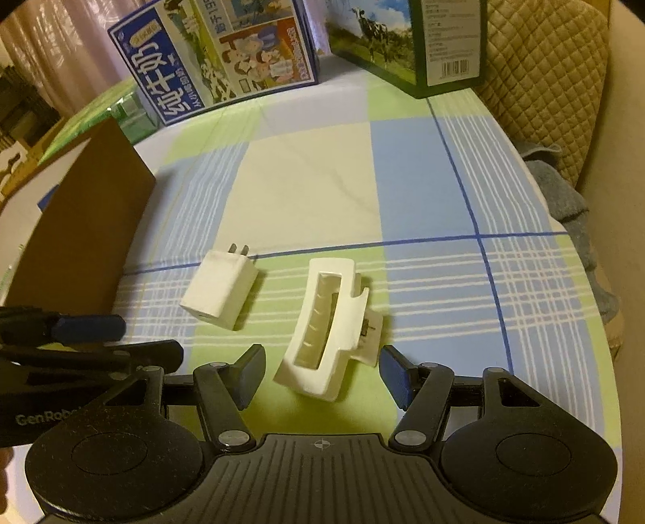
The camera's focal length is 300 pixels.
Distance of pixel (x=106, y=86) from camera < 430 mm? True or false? false
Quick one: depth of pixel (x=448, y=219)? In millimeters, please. 226
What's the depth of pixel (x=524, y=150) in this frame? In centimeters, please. 46.7
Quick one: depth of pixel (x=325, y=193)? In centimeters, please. 26.6
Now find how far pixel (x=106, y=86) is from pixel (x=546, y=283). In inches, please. 75.7
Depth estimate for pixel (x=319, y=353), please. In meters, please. 0.172
